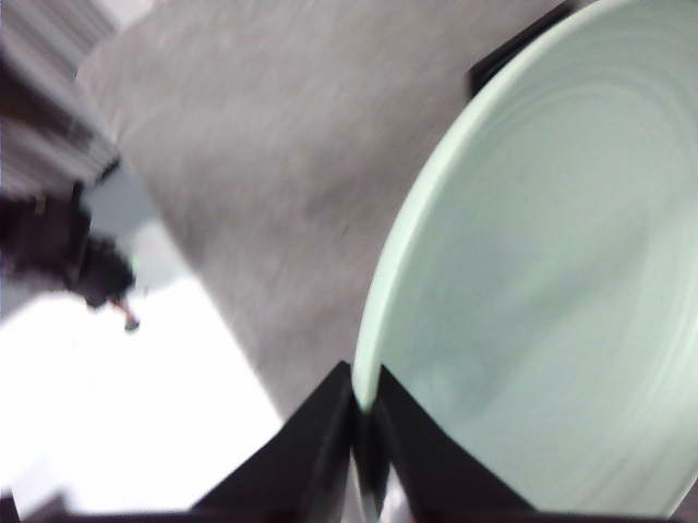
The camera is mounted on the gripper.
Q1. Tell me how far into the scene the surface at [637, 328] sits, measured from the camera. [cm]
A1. 17.9 cm.

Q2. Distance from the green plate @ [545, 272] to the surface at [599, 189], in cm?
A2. 2.8 cm.

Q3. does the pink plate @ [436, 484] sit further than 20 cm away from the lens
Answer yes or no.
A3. Pink plate not visible.

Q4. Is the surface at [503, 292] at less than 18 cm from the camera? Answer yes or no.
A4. Yes.

